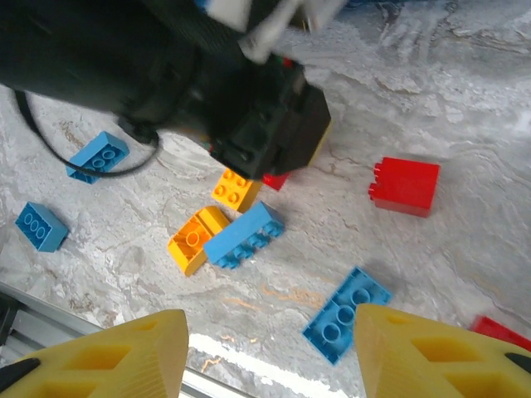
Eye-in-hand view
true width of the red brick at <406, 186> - 40 millimeters
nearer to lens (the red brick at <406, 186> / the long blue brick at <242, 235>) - The red brick
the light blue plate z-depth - 227 millimeters
